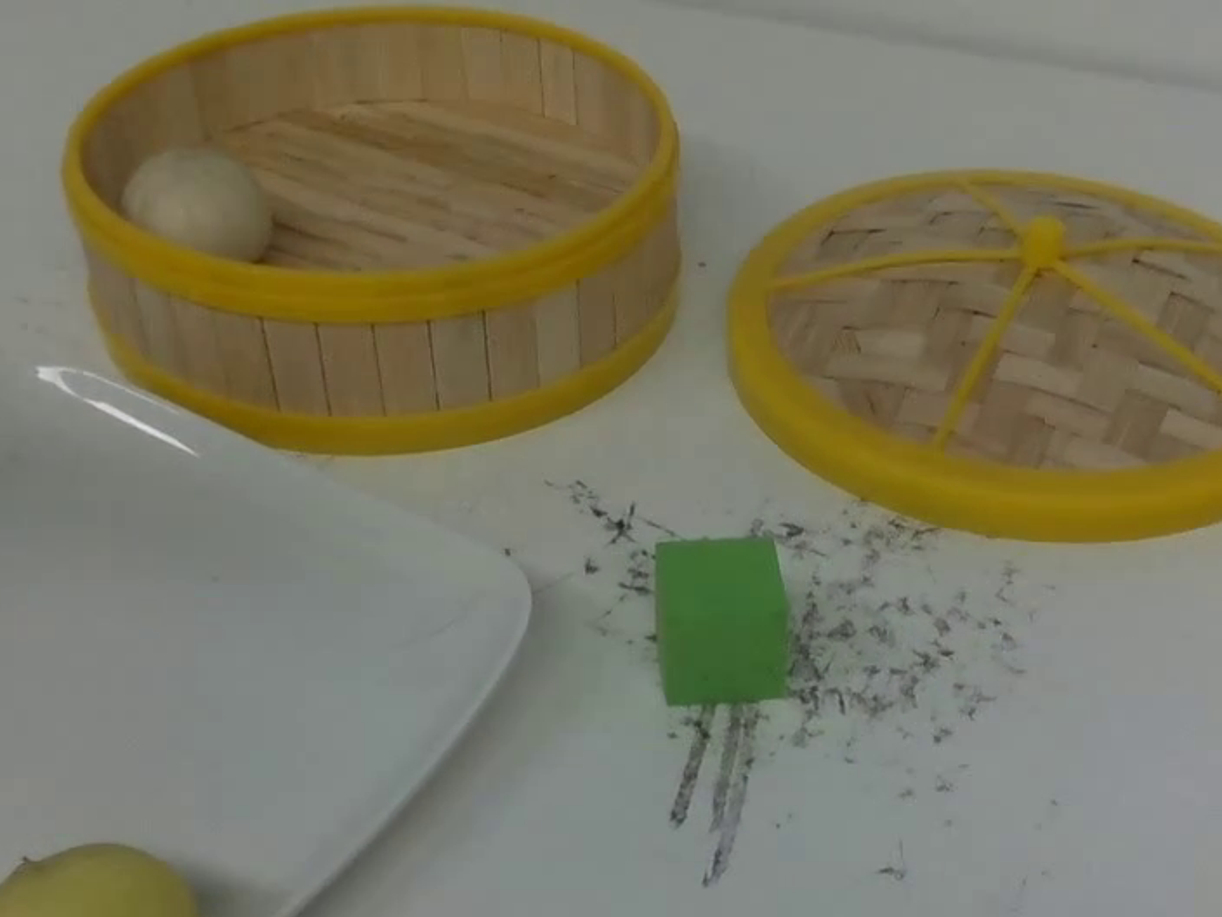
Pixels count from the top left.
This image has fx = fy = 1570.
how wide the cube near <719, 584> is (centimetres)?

3.7 cm or so.

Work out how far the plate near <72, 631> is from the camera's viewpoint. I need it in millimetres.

Estimated at 466 mm.

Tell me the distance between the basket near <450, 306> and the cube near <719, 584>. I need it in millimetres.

Estimated: 141 mm.

